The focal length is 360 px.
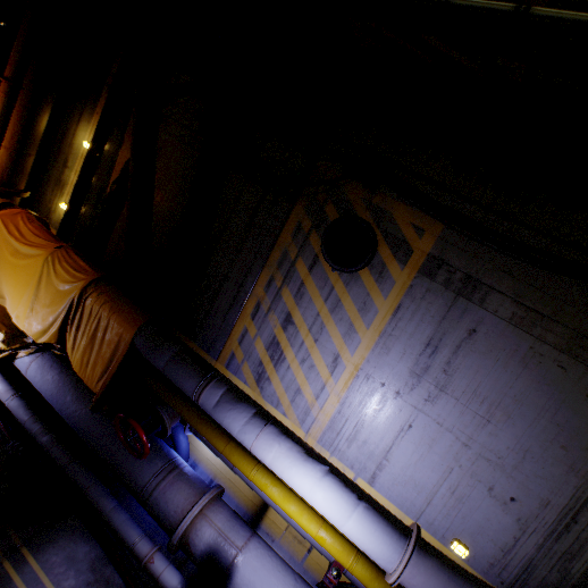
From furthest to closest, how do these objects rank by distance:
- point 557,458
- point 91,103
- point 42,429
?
point 91,103 → point 42,429 → point 557,458

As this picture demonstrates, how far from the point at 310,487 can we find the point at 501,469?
2391 millimetres

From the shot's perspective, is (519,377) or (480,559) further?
(480,559)

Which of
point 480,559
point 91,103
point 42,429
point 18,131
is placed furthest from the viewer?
point 91,103

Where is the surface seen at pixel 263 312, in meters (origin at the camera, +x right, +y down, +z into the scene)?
(-0.46, 0.28, 5.87)

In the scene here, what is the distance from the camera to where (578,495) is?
14.0ft

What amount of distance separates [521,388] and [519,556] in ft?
6.71

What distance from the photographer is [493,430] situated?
458 centimetres

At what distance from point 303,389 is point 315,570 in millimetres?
2659

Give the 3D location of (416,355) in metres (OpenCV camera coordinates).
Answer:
(1.66, 0.82, 4.91)

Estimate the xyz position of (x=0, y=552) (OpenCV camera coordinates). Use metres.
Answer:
(-3.31, 2.91, 4.50)

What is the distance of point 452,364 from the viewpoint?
4727 millimetres

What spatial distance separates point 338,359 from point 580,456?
304 cm

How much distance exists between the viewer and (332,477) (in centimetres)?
437

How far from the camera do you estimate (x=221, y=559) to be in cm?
492

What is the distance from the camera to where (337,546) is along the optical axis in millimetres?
4406

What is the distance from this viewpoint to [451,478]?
483cm

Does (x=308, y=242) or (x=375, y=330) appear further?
(x=308, y=242)

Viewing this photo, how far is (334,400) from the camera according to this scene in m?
5.45

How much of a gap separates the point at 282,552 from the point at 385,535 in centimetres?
255

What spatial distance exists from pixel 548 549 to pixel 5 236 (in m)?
9.09

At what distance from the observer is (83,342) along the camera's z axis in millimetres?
5840

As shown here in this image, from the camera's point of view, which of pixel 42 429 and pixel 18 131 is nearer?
pixel 42 429
